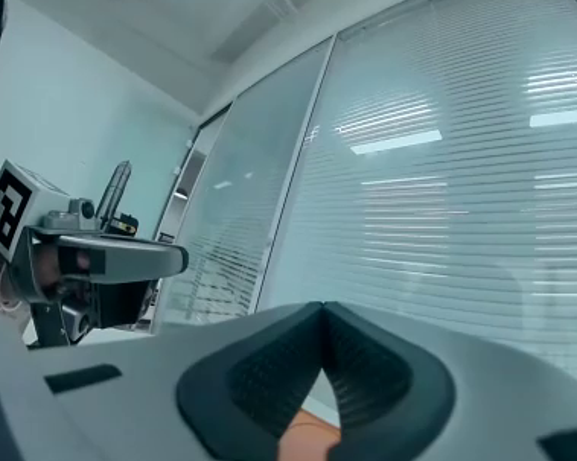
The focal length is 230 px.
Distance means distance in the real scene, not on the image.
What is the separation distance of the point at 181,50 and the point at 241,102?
1618 millimetres

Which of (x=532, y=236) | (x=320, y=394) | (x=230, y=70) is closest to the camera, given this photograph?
(x=532, y=236)

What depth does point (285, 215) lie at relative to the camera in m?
0.845

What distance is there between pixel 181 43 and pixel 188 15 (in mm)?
351

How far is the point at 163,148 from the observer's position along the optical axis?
2.230 meters

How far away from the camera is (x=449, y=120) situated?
486 millimetres

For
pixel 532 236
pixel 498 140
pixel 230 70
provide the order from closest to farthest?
pixel 532 236 → pixel 498 140 → pixel 230 70

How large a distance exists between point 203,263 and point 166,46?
8.723 ft

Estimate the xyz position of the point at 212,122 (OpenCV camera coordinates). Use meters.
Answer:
(-0.804, -1.076, 2.172)

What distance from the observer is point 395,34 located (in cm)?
71.3

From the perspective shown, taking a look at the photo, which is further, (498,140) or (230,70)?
(230,70)

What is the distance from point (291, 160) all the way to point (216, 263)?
590mm

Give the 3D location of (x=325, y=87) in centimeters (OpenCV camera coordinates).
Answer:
(15.6, -65.6, 92.5)

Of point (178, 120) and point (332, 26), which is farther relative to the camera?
point (178, 120)

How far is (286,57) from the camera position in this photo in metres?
1.302

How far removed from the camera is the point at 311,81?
1.006 m

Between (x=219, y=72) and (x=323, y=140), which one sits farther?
(x=219, y=72)

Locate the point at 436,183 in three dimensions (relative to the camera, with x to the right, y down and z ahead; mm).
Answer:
(360, -108, 487)

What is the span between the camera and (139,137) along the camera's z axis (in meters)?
2.069

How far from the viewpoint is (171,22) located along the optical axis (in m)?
2.017

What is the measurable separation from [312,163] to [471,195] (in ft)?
1.813

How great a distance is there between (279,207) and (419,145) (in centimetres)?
53.0

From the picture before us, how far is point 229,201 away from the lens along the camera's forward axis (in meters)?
1.178
